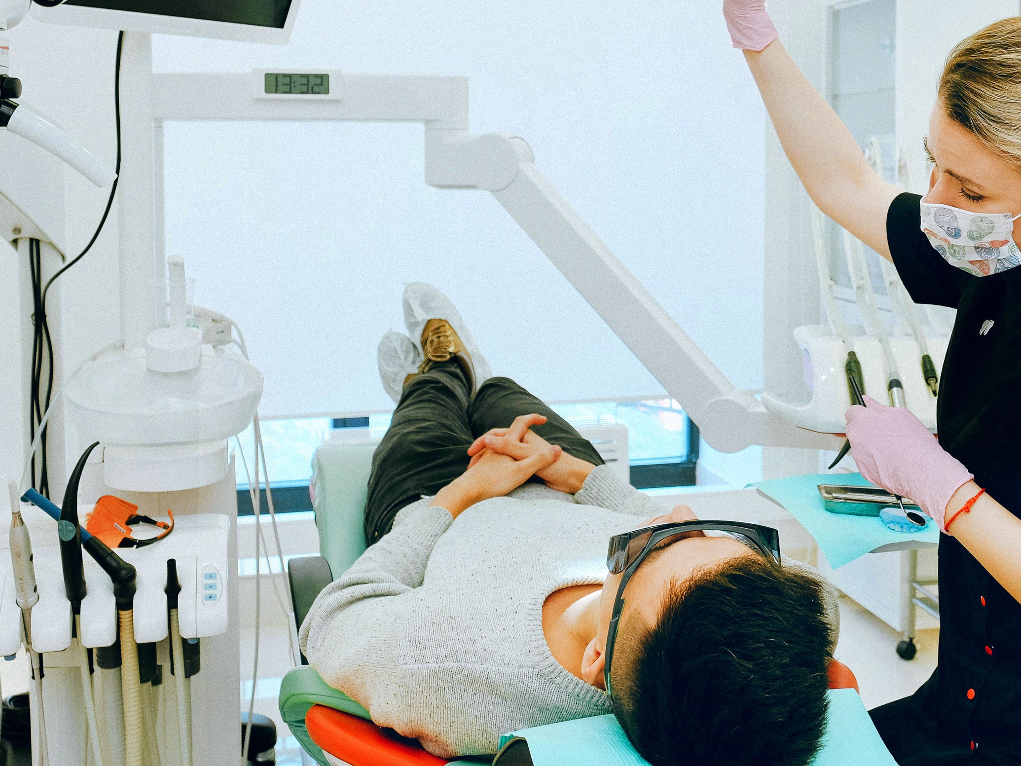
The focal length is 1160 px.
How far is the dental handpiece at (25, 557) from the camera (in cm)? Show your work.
Edges: (12, 482), (33, 652)
Actual span ≈ 17.7 cm
Span in pixels = √((33 − 12)² + (652 − 482)²) = 171 px
Depth = focal length × actual span / span in pixels = 1160 × 17.7 / 171 = 120.1 cm
